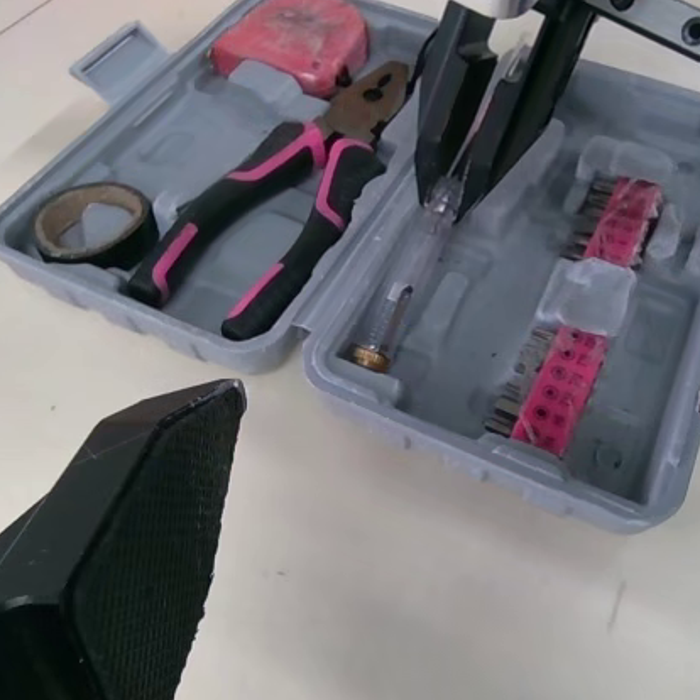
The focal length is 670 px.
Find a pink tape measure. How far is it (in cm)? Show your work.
Pixel: (306, 44)
Opposite edges: (234, 25), (366, 55)
Size in the image = √((366 − 234)² + (55 − 25)²) = 135 px
Actual size ≈ 6.2 cm
Distance = focal length × actual size / size in the image = 670 × 6.2 / 135 = 30.8 cm
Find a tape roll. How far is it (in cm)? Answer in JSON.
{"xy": [92, 220], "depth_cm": 24.8}
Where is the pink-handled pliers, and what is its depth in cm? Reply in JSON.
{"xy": [318, 240], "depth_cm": 24.2}
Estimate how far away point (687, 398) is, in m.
0.206
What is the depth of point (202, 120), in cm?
28.2
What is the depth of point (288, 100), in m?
0.287
